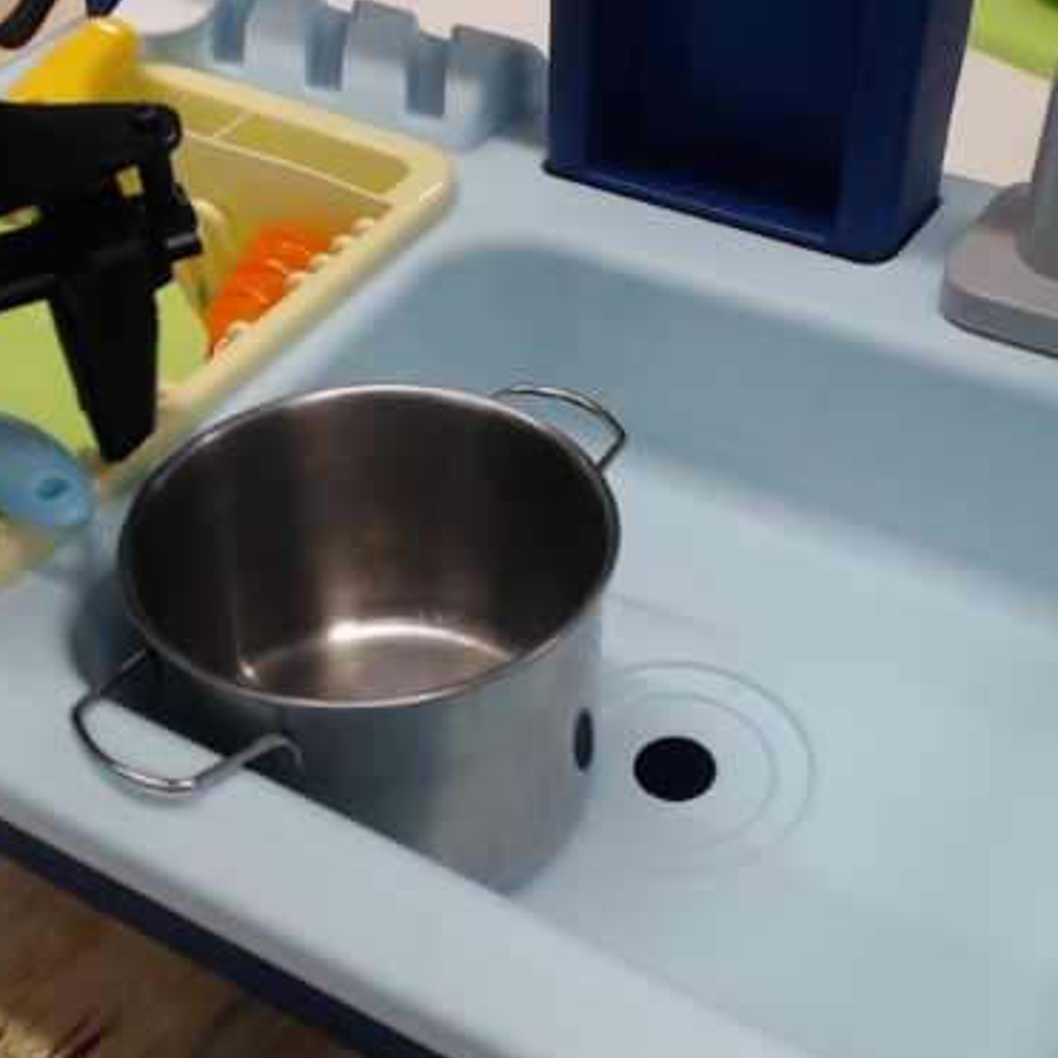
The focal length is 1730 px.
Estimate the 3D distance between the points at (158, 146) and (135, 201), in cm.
1.9
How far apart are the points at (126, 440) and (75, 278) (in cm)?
4.4
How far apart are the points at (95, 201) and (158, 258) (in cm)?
1.8
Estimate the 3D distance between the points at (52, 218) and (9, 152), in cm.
1.9
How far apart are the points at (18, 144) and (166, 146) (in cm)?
2.6
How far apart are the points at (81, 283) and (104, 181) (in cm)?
2.1
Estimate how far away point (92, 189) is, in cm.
31.5
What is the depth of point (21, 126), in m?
0.31
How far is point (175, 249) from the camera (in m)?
0.33
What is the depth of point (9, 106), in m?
0.31
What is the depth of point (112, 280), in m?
0.31
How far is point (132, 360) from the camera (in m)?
0.33
